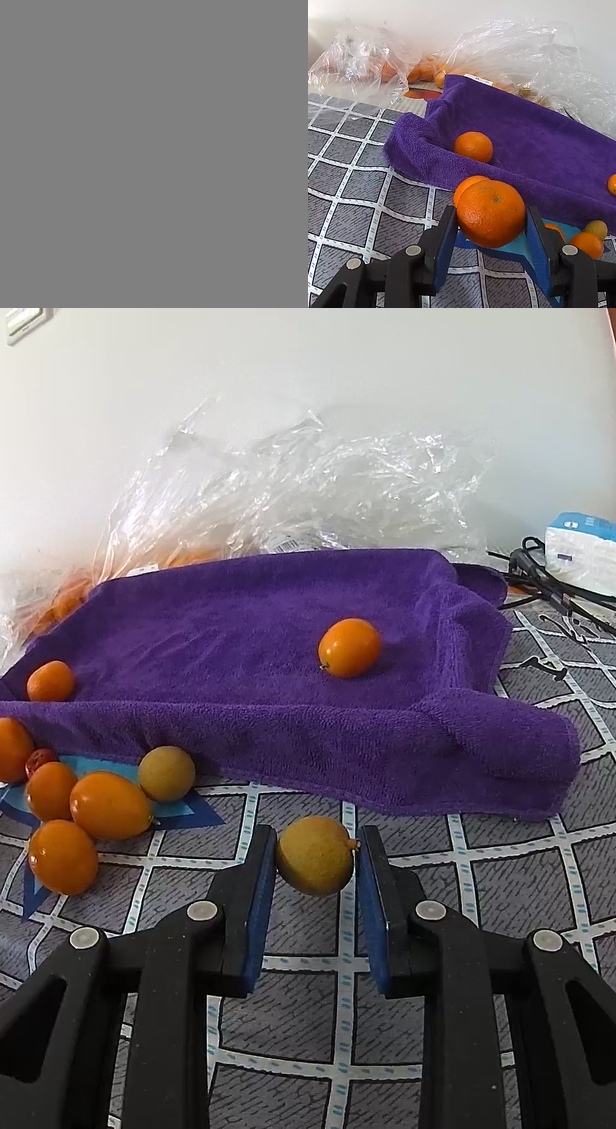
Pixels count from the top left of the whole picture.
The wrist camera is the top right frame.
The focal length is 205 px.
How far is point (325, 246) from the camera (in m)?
0.10
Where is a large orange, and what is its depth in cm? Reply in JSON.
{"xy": [491, 213], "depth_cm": 10.1}
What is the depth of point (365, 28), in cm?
26.1
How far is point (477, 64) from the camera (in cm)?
36.8
